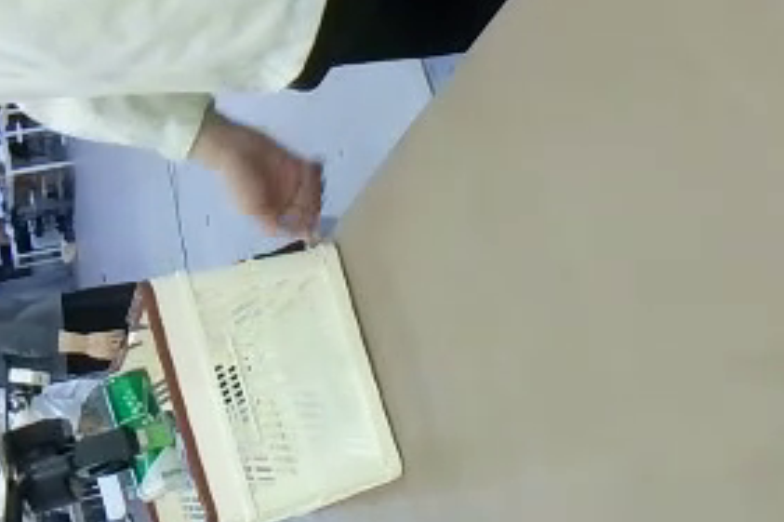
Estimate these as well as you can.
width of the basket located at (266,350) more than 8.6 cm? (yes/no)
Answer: yes
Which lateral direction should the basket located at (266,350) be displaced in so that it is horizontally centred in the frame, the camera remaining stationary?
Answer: right
